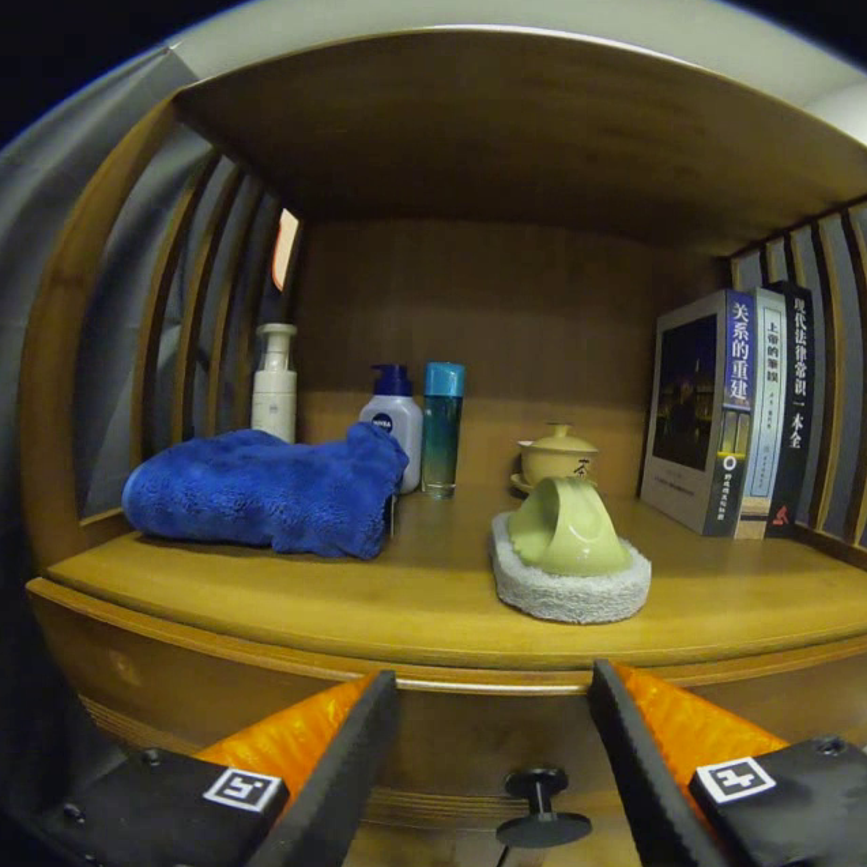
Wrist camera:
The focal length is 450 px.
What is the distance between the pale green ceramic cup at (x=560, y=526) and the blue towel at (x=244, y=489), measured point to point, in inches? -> about 6 inches
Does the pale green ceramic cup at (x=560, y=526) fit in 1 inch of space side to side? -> no
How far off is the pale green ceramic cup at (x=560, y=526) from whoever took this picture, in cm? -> about 20 centimetres
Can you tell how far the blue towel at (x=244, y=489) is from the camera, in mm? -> about 208 millimetres
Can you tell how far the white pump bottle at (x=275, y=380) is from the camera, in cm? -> about 37 centimetres
